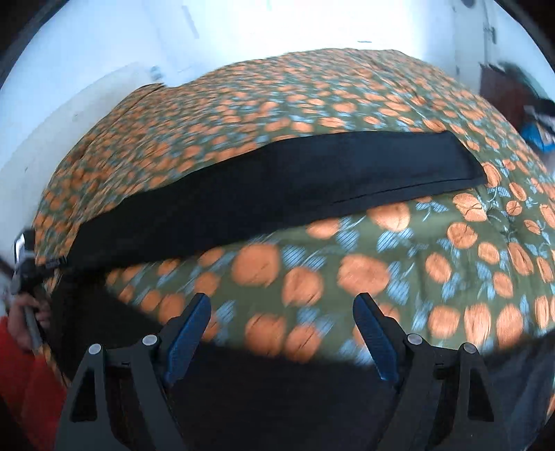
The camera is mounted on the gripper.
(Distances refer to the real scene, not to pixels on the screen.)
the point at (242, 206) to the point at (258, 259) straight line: 3.2 inches.
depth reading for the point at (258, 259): 8.3 inches.
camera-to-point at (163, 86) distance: 43.7 inches.
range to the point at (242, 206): 10.3 inches.
